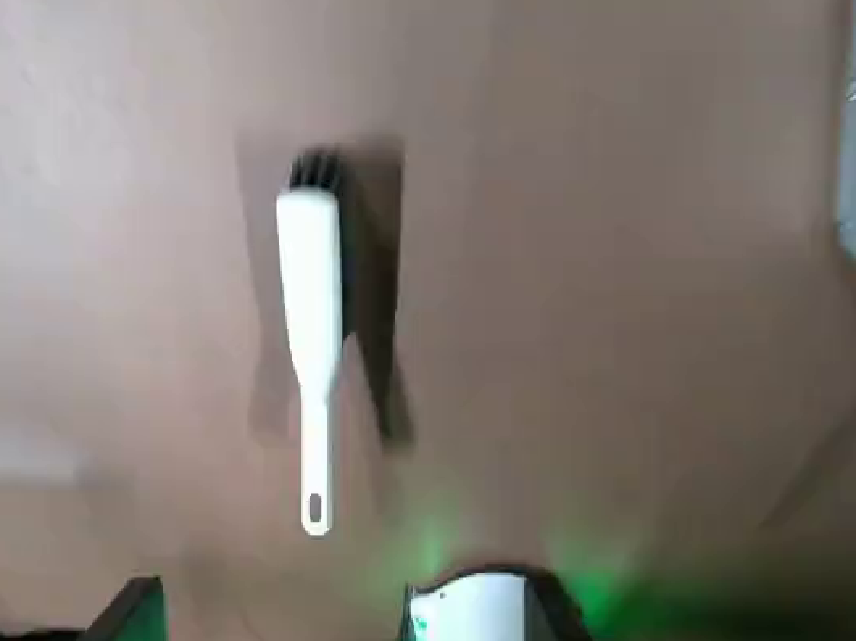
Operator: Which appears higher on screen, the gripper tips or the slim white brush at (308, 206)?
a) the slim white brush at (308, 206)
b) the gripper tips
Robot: a
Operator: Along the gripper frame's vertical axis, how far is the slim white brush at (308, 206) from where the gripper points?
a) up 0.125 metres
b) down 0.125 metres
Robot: a
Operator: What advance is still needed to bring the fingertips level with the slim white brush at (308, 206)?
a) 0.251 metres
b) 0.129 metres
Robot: a
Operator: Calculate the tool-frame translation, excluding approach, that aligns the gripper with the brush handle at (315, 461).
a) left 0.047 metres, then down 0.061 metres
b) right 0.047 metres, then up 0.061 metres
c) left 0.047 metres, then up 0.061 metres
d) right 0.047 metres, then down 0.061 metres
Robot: a
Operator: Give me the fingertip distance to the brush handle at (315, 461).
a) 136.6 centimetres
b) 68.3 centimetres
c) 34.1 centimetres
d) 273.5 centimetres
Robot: c
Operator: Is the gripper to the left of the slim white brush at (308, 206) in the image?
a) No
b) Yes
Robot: a
